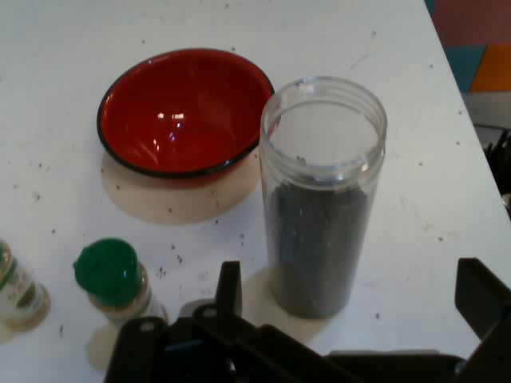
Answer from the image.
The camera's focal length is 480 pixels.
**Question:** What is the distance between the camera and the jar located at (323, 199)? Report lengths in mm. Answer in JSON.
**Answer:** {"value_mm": 235}

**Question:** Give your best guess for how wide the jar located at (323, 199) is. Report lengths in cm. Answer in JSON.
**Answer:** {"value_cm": 5.8}

